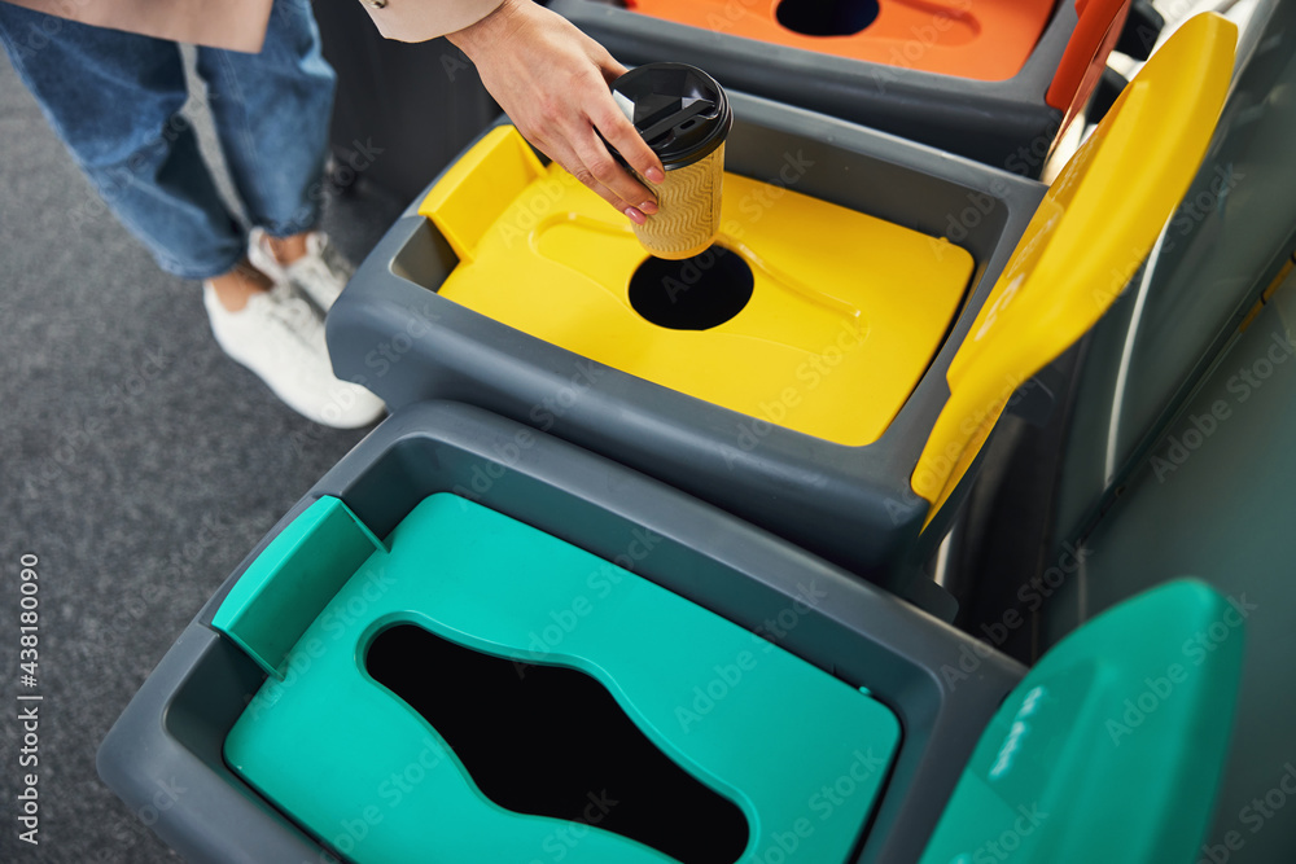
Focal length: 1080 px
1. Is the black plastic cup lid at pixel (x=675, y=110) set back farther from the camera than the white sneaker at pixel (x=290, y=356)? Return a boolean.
false
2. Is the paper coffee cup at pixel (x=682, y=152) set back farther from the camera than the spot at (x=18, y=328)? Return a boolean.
false
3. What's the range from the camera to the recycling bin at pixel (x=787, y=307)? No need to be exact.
About 72cm.
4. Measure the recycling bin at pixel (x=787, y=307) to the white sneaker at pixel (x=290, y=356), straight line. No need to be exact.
I get 53cm.
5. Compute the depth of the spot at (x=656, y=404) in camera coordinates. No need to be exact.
About 63cm from the camera.
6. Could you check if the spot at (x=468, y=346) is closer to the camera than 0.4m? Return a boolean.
false
